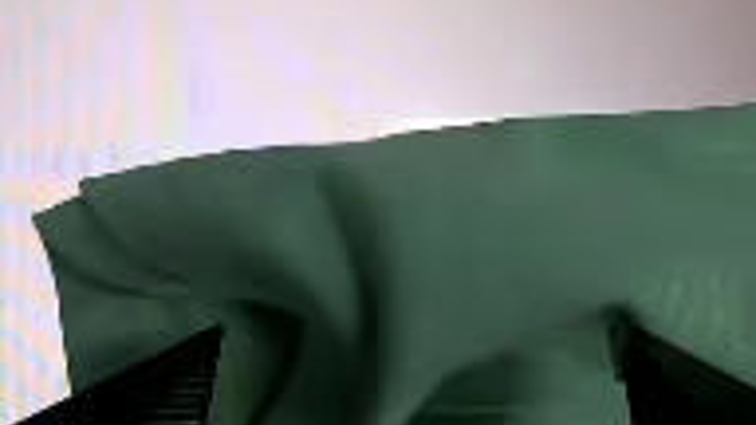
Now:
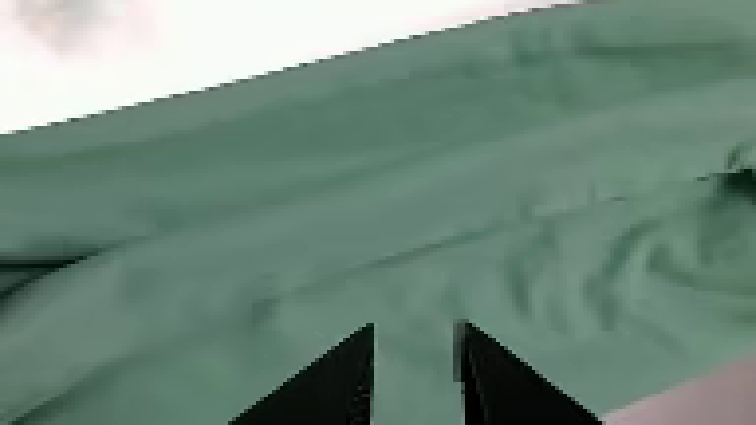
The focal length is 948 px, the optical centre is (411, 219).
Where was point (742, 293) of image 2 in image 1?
out of view
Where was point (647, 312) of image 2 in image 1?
out of view
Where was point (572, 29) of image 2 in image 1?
out of view
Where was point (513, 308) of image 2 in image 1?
out of view
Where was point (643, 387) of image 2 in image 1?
out of view
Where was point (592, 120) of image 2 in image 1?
out of view
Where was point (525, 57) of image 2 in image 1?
out of view
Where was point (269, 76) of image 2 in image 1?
out of view
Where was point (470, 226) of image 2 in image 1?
out of view
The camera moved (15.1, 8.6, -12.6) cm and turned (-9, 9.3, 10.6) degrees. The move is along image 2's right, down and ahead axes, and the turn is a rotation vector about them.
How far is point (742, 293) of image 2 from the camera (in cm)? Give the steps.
In image 1: out of view, so can't triangulate
Depth by eye ≈ 44.4 cm
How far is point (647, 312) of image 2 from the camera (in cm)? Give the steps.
In image 1: out of view, so can't triangulate
Depth by eye ≈ 43.0 cm
